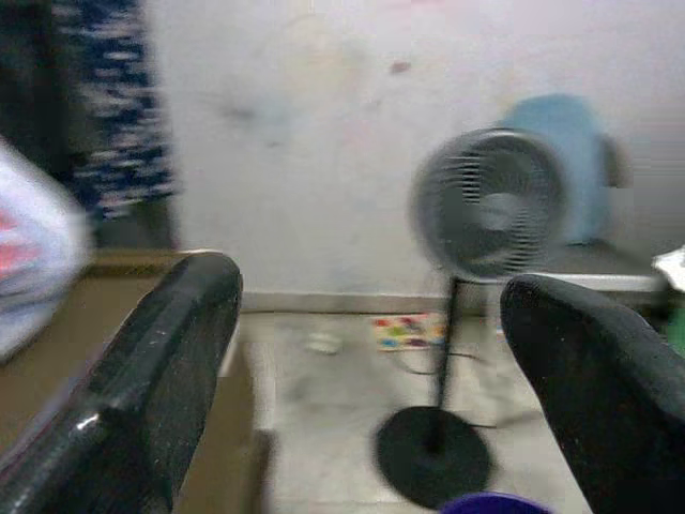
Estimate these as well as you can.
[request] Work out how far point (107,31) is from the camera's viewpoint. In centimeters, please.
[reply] Point (107,31) sits about 92.1 centimeters away.
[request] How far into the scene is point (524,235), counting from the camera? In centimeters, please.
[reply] I'd say 72.5 centimeters.
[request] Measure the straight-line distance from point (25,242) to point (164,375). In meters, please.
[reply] About 0.328 meters.
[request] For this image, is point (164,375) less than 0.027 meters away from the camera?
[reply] No
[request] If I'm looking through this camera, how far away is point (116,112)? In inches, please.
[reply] About 38.6 inches.
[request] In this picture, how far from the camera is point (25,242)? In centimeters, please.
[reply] It's about 31.6 centimeters away.
